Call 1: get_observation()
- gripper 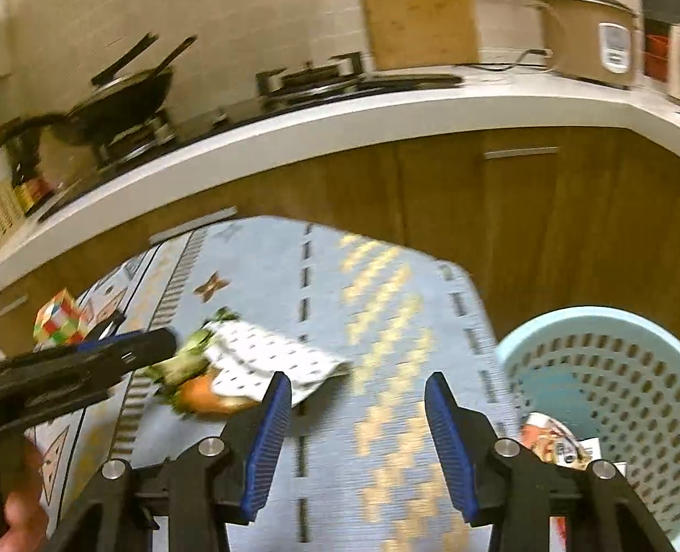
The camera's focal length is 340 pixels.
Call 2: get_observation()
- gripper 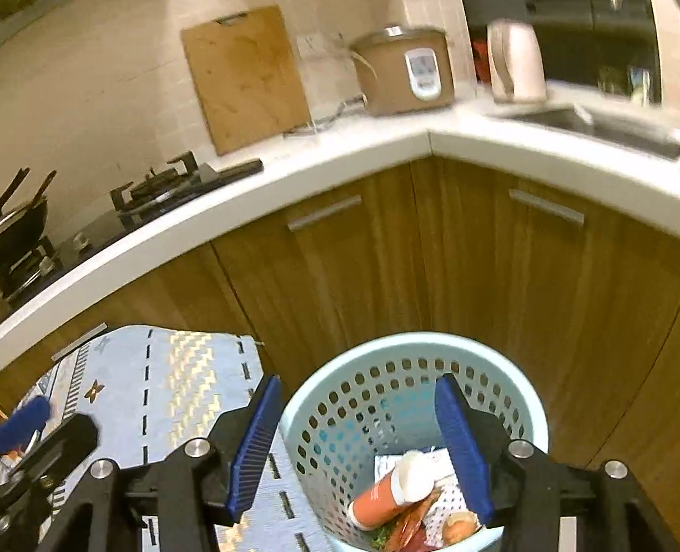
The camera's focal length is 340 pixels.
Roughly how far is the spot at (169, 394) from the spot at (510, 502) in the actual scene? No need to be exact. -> Approx. 35 cm.
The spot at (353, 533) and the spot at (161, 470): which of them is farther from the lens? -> The spot at (353, 533).
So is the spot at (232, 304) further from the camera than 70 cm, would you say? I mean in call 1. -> No.
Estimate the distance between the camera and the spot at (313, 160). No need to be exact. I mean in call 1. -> Approx. 43 cm.
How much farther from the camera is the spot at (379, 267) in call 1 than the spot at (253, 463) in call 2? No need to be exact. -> 22 cm.
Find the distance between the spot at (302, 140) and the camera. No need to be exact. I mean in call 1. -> Approx. 40 cm.
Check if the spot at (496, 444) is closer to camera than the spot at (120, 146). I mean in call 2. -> Yes.
